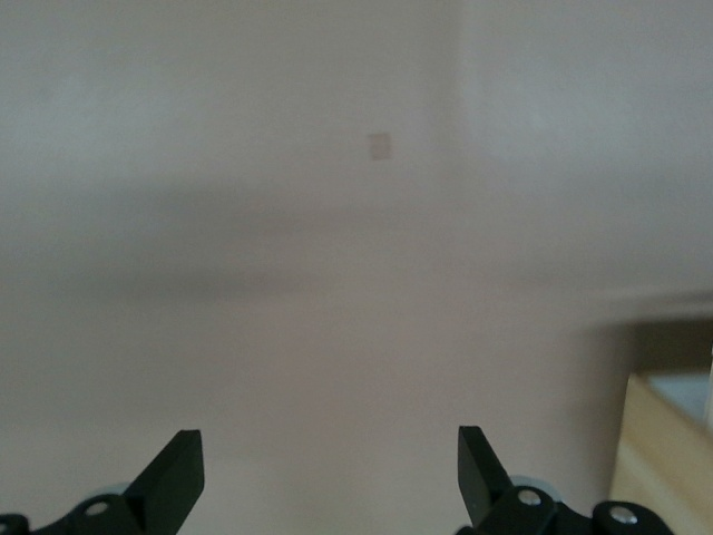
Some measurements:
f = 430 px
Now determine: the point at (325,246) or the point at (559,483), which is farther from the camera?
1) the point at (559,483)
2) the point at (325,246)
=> 1)
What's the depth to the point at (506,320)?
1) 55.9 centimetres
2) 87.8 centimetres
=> 1)
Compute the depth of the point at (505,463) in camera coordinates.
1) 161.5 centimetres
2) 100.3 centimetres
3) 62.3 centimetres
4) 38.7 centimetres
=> 3)
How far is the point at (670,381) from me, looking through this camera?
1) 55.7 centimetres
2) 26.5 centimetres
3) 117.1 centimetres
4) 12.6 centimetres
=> 1)
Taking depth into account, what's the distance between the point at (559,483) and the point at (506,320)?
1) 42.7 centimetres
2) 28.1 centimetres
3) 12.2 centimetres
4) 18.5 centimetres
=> 2)
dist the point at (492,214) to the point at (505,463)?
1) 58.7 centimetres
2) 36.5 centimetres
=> 2)
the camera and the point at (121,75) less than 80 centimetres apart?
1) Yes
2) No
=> 1)
